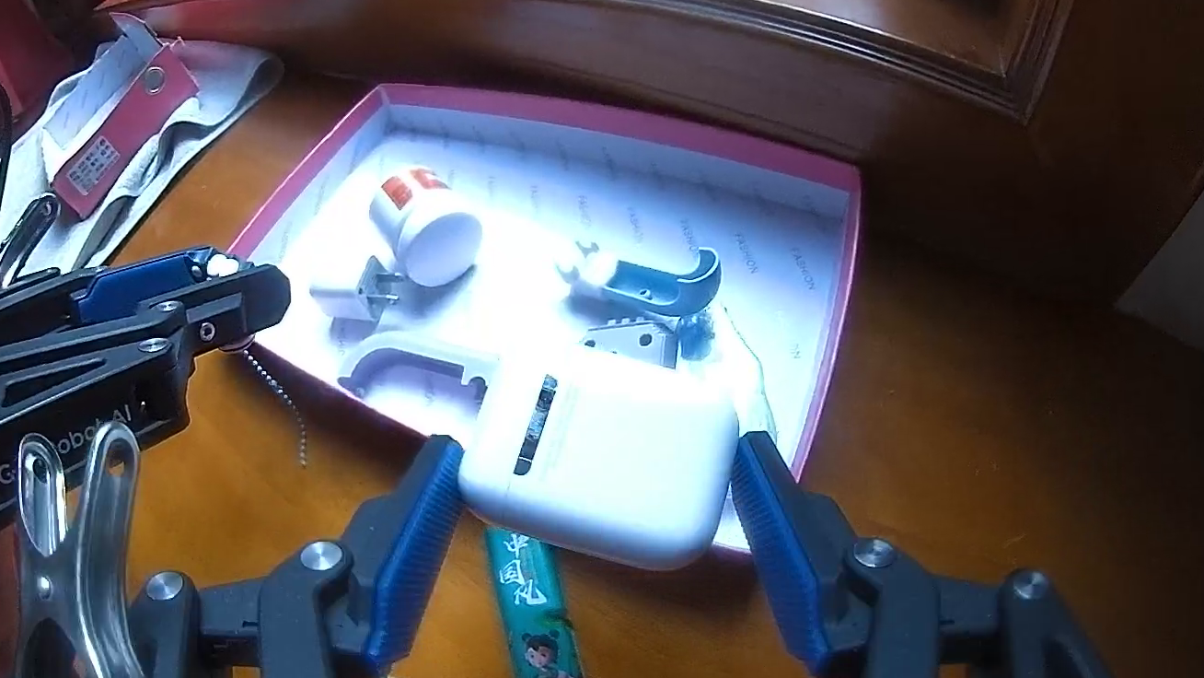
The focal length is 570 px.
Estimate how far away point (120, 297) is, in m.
0.131
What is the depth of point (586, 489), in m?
0.102
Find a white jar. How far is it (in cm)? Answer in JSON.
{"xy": [429, 230], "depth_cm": 22.6}
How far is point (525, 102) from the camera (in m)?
0.284
